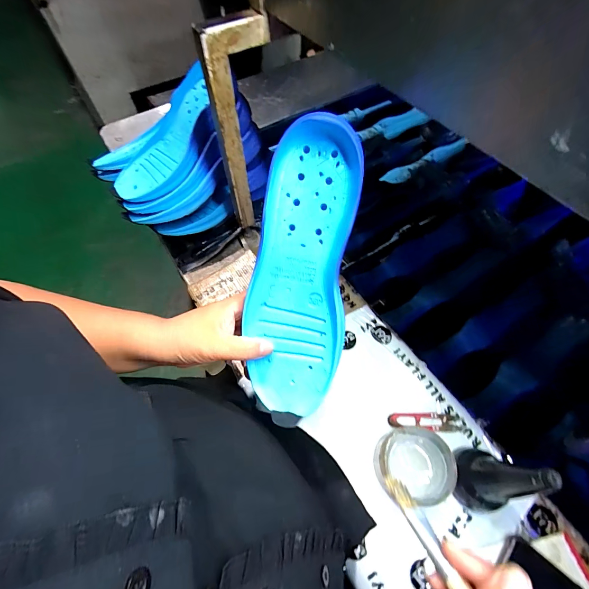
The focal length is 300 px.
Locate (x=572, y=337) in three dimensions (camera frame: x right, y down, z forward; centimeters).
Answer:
(51.5, 7.9, 56.1)

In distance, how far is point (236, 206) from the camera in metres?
0.525

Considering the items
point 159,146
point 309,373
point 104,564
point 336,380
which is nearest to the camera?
point 104,564

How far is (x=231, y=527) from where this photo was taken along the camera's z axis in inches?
8.11

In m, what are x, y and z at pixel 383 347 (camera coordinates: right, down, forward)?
(0.140, 0.084, 0.480)

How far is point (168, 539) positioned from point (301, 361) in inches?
6.96

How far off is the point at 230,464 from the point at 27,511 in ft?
0.493

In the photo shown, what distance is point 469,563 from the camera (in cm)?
17.7

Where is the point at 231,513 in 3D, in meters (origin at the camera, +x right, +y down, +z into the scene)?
(-0.045, 0.155, 0.214)

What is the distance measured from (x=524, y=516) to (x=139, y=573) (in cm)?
44.8

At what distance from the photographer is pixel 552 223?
2.202 ft

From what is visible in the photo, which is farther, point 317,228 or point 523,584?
point 317,228

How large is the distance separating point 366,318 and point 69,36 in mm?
1585

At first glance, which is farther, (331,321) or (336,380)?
(336,380)

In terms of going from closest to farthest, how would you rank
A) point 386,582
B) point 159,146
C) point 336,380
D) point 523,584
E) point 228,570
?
point 523,584 → point 228,570 → point 386,582 → point 336,380 → point 159,146

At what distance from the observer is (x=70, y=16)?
44.85 inches

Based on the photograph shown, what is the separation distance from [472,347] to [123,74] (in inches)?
65.73

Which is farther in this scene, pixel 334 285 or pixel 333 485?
pixel 333 485

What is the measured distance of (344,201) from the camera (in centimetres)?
26.8

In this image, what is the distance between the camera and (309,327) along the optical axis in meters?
0.300

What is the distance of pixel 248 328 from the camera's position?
30.5 centimetres

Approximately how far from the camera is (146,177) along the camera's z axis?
51.2cm

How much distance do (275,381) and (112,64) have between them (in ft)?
5.302
